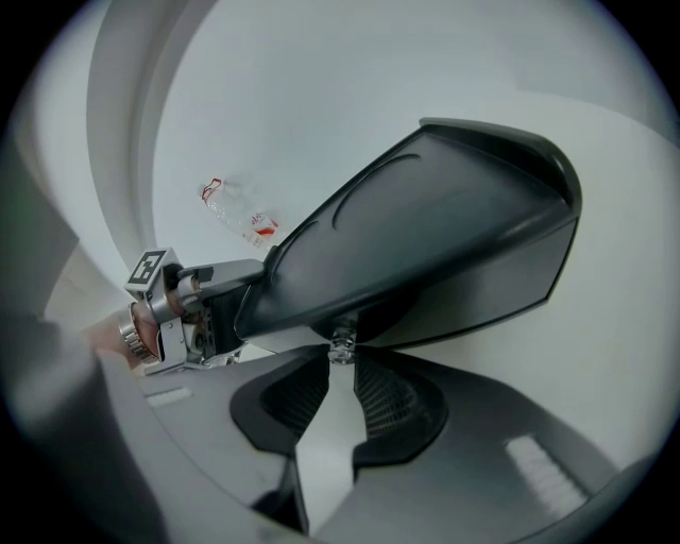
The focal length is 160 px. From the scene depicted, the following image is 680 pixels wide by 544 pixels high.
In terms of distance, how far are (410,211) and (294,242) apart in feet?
0.482

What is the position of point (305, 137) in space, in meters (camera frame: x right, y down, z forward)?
(-0.074, -0.268, 0.268)

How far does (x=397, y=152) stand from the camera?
11.6 cm

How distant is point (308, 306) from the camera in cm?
9.9

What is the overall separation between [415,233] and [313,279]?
7.4cm

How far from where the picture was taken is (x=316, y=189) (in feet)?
1.173

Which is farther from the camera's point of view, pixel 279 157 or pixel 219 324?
pixel 279 157

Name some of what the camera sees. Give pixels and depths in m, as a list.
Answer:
- box [425, 234]: 0.056 m
- small metal drawer knob [341, 345]: 0.100 m

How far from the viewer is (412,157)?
0.313ft

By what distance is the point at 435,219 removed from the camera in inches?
2.22

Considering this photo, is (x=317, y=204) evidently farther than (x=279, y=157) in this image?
Yes

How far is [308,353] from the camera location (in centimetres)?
9.1

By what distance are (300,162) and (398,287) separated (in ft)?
1.199

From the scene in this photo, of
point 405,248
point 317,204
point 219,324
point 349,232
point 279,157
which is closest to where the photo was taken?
point 405,248

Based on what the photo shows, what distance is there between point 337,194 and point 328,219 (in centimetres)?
3.6

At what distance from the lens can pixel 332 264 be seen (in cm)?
10.7

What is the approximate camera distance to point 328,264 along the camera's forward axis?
11.0 centimetres

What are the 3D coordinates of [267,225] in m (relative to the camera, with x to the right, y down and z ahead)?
(-0.191, -0.112, 0.382)
